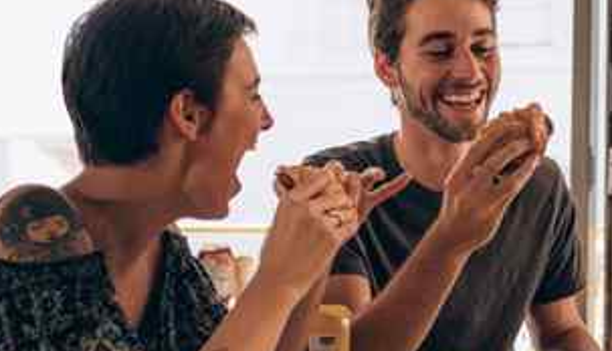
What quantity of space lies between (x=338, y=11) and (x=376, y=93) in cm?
40

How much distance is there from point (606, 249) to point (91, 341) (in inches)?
80.9

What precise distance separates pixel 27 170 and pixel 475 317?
152 inches

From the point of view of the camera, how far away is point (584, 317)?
11.3 ft

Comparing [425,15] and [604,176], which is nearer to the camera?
[425,15]

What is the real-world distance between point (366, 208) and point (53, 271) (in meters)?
0.74

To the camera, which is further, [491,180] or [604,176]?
[604,176]

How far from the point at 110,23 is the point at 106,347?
44 centimetres

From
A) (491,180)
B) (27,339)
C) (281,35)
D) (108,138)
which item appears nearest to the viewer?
(27,339)

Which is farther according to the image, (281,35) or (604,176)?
(281,35)

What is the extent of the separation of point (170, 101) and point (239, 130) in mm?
107

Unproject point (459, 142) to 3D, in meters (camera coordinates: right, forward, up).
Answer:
(0.30, 2.32, 0.07)

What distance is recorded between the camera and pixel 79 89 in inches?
59.9

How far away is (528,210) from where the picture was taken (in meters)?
2.37

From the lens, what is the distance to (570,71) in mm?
3538

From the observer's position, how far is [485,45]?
7.55 ft

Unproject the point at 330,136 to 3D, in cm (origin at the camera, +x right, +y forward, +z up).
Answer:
(10, 504, 17)

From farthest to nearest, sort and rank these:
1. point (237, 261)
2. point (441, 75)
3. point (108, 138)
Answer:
point (237, 261), point (441, 75), point (108, 138)

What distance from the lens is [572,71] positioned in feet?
11.5

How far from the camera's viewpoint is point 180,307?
1.65 metres

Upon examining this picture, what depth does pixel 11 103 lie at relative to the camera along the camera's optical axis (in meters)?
5.60

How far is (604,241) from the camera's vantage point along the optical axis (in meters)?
3.10

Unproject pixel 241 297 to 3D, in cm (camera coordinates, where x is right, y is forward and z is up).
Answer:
(-7, 136, -14)
